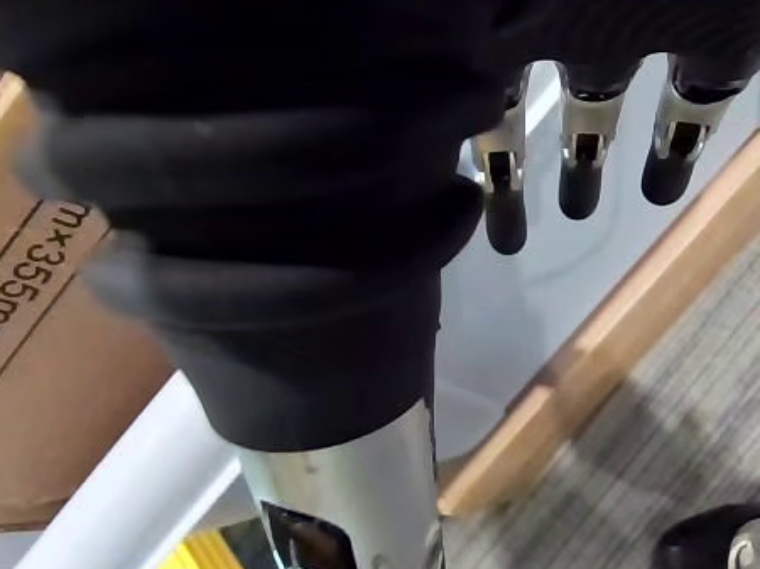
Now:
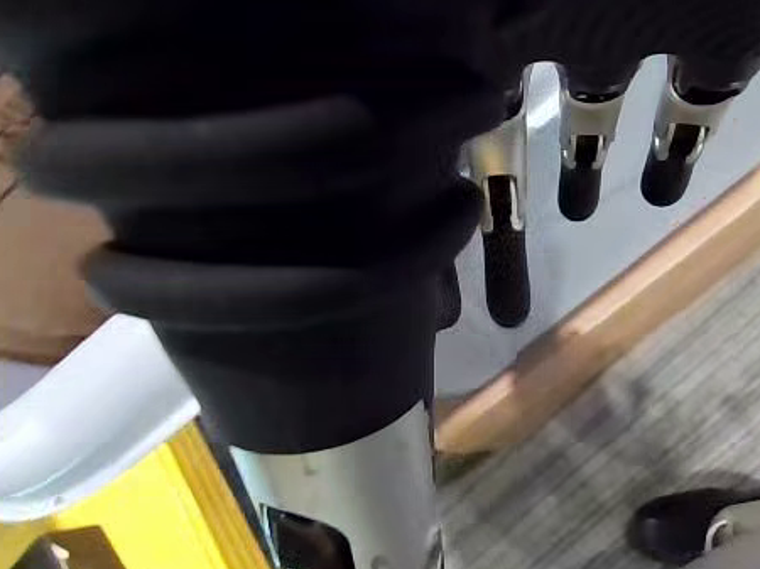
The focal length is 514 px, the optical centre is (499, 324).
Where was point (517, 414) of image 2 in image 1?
[527, 459]
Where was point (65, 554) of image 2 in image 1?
out of view
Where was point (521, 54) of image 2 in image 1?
on the gripper
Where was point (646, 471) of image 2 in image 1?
[662, 498]
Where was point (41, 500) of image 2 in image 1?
out of view
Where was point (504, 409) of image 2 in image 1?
[512, 456]
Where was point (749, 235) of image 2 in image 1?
[713, 252]
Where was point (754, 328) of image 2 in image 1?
[740, 337]
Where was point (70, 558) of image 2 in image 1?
out of view
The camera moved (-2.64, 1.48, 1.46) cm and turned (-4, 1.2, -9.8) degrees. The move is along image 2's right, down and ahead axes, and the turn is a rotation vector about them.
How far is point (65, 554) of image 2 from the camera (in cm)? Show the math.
Match in image 1: out of view, so can't triangulate
Depth by eye ~ 45.6 cm
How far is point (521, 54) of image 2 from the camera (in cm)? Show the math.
Match in image 1: it moves with the camera, so can't triangulate
Depth by eye ~ 5.9 cm
